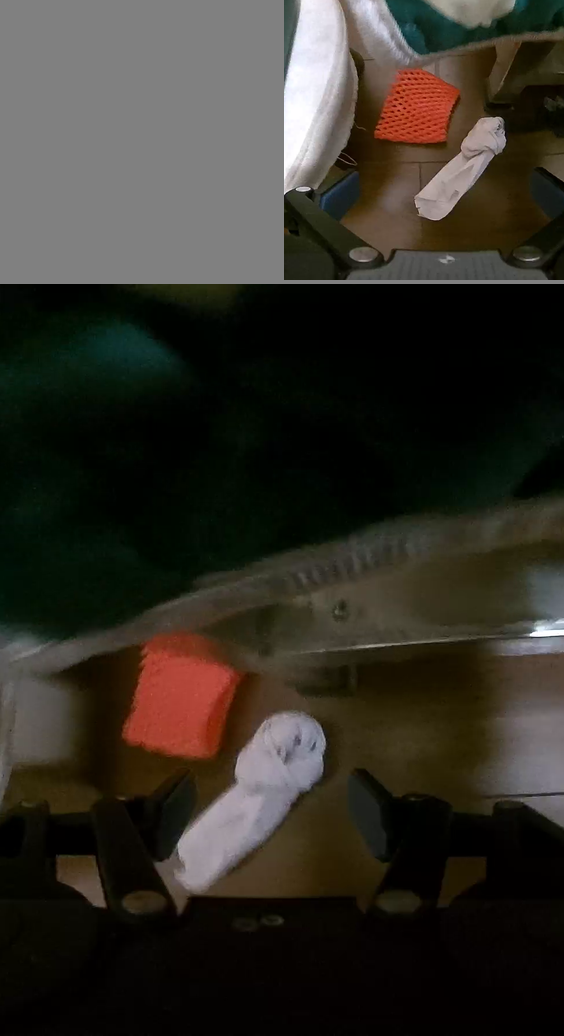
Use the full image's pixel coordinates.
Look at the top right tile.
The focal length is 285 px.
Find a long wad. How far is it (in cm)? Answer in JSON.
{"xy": [464, 166], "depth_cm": 32.8}
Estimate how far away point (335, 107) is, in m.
0.194
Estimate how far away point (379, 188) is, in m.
0.333
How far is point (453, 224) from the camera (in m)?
0.322
